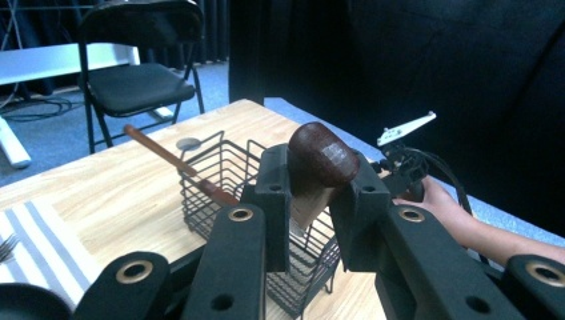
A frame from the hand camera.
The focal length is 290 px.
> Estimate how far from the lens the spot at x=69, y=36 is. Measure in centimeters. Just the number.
181
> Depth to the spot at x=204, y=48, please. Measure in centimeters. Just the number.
258
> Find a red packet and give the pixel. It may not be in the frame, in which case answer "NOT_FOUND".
NOT_FOUND
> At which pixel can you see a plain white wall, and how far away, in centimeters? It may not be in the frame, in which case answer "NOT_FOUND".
NOT_FOUND
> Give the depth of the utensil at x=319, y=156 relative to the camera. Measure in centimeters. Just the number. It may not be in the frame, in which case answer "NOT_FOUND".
8
